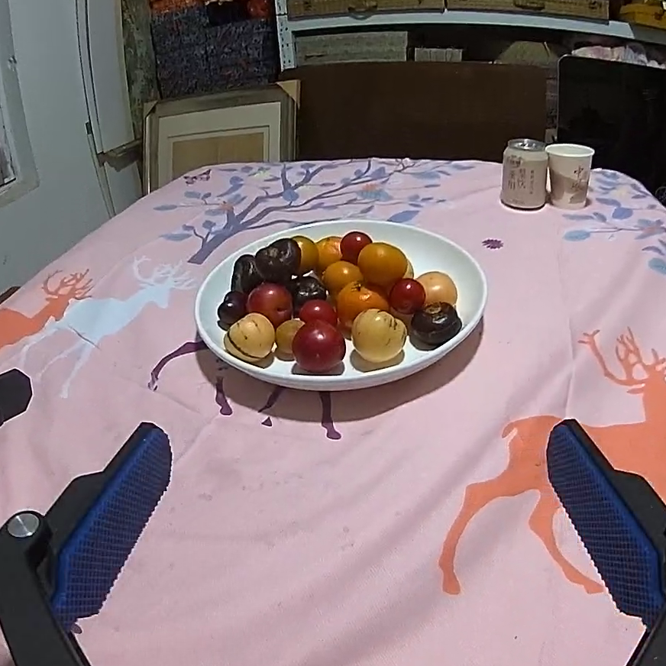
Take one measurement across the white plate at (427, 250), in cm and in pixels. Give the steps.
True size ≈ 24.9 cm
Opposite edges: (195, 318), (486, 292)
Apparent size = √((486 - 195)² + (318 - 292)²) = 292 px
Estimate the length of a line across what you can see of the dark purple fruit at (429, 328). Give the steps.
True size ≈ 4.1 cm
Opposite edges: (413, 339), (456, 310)
Apparent size = √((456 - 413)² + (339 - 310)²) = 52 px
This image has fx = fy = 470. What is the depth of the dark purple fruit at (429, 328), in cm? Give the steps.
Distance = focal length × true size / apparent size = 470 × 4.1 / 52 = 37.1 cm
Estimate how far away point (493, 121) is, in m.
1.40
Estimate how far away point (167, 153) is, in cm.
163.4
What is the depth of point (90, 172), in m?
1.50
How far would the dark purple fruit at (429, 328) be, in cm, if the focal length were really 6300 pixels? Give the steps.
Distance = focal length × true size / apparent size = 6300 × 4.1 / 52 = 496.7 cm
